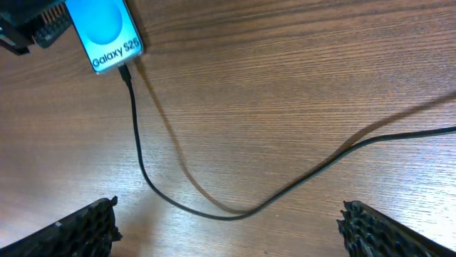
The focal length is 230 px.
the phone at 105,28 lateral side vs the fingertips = left
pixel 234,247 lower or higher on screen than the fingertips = lower
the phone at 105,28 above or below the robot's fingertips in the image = above
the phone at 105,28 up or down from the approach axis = up
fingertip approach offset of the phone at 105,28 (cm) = 20.6
